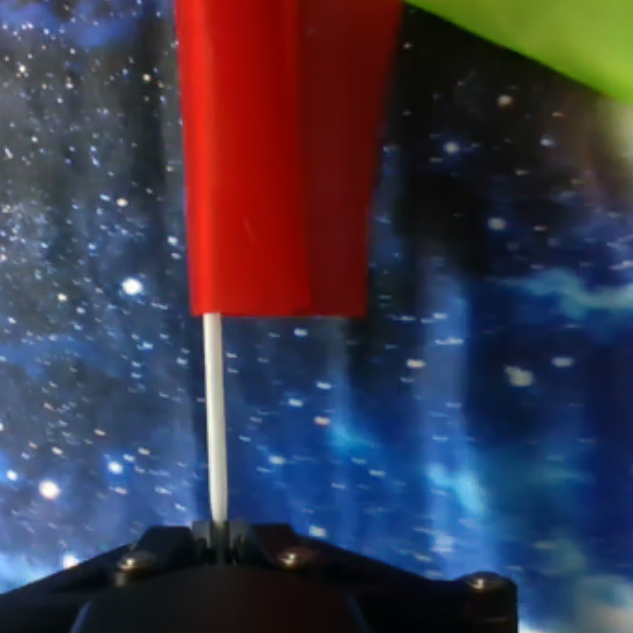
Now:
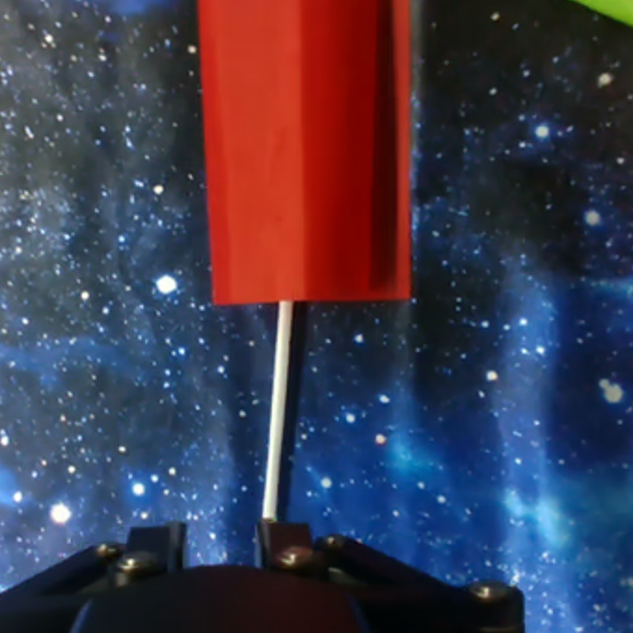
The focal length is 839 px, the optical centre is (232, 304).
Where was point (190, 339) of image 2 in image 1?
[154, 335]
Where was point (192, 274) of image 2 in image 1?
[154, 277]
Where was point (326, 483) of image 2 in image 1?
[276, 460]
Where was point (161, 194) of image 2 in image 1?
[124, 206]
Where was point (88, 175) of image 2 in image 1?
[61, 191]
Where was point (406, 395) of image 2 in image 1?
[343, 382]
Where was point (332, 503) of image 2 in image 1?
[281, 477]
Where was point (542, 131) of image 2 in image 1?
[451, 147]
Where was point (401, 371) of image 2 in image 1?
[337, 361]
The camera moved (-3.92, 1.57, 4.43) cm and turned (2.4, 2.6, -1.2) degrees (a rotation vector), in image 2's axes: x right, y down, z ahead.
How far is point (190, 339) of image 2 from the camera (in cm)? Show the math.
In image 1: (154, 335)
Lens distortion: small
Corrected for the turn = (154, 335) rotated by (-2.4, -2.6, 1.2) degrees = (114, 368)
Shift in x = 114 − 190 = -76 px
Pixels from centre = 114 − 232 = -118 px
Depth = (focal length × move right − pixels from centre × move ahead) ÷ shift = (839 × (-3.92) − (-118) × 4.43) ÷ (-76) = (-3288.88 − (-522.74)) ÷ (-76) = -2766.14 ÷ (-76) = 36.4 cm
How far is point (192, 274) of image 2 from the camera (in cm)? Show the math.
In image 1: (154, 277)
Lens distortion: small
Corrected for the turn = (154, 277) rotated by (-2.4, -2.6, 1.2) degrees = (116, 310)
Shift in x = 116 − 192 = -76 px
Pixels from centre = 116 − 232 = -116 px
Depth = (focal length × move right − pixels from centre × move ahead) ÷ shift = (839 × (-3.92) − (-116) × 4.43) ÷ (-76) = (-3288.88 − (-513.88)) ÷ (-76) = -2775 ÷ (-76) = 36.5 cm
